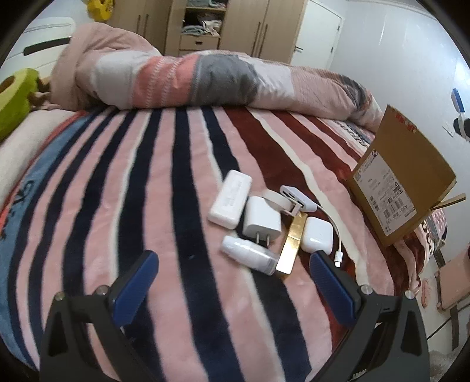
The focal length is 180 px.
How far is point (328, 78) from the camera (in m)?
0.63
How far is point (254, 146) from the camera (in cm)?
33.3
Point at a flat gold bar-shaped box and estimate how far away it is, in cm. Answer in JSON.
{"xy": [292, 244], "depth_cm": 19.1}
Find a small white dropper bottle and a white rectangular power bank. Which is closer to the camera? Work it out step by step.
Small white dropper bottle: at (250, 254), depth ≈ 17.3 cm
White rectangular power bank: at (231, 202), depth ≈ 21.4 cm
Compare the depths: 17.3 < 21.4
Answer: small white dropper bottle
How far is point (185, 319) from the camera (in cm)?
13.2
